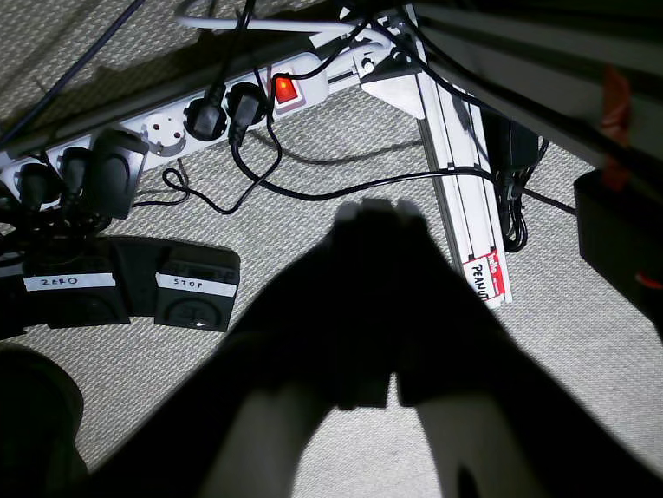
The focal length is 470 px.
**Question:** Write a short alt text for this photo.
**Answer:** Plugs, cables and labelled pedals on grey carpet

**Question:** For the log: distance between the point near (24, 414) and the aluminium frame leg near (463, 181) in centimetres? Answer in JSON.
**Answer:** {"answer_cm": 59.4}

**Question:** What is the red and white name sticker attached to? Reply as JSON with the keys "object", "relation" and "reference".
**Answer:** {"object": "red and white name sticker", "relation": "on", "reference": "metal bar"}

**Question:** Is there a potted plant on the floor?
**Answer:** No, there isn't one.

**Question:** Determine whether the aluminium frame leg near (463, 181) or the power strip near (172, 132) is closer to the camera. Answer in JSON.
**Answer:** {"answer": "power strip"}

